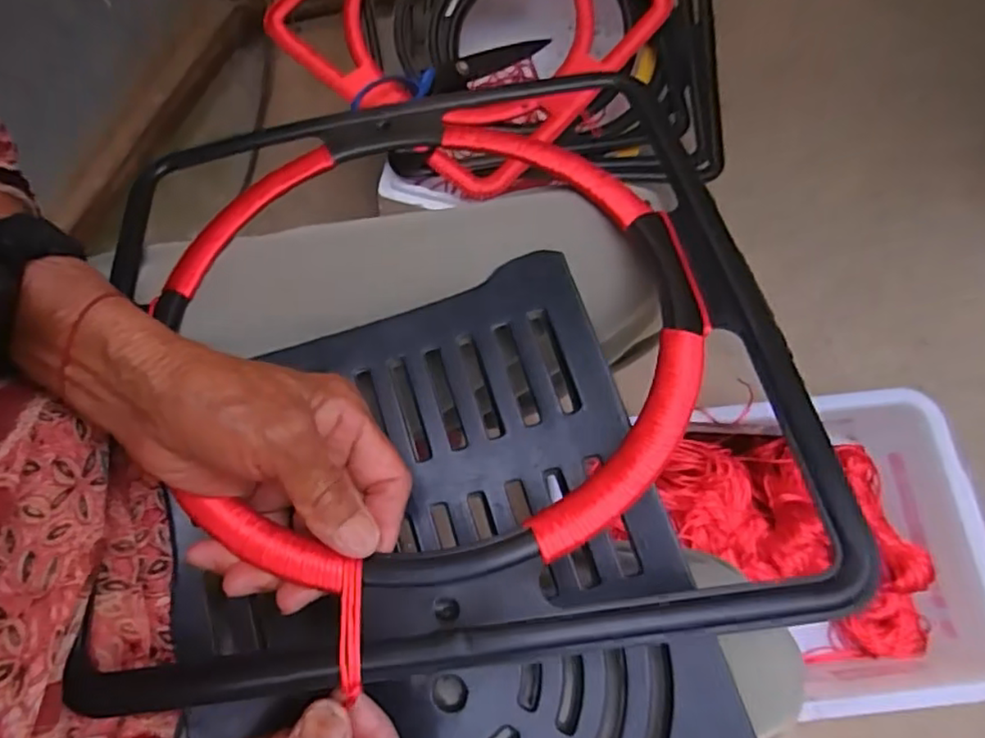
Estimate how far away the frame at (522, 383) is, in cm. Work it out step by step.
Edge pixels: (174, 565), (880, 565)
True span ≈ 35.1 cm
Span in pixels = 880 − 174 = 706 px
Focal length ≈ 640 px
Depth = focal length × true span ÷ span in pixels = 640 × 35.1 ÷ 706 = 31.8 cm
